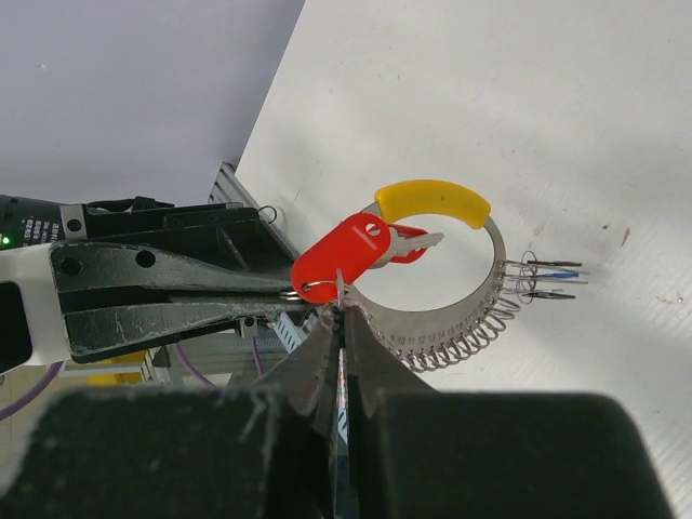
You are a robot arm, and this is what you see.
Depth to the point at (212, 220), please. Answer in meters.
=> approximately 0.225 m
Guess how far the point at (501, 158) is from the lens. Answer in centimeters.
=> approximately 40.5 cm
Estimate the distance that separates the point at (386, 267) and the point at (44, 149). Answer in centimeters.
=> approximately 58.1 cm
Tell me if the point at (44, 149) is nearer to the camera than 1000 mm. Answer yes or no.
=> yes
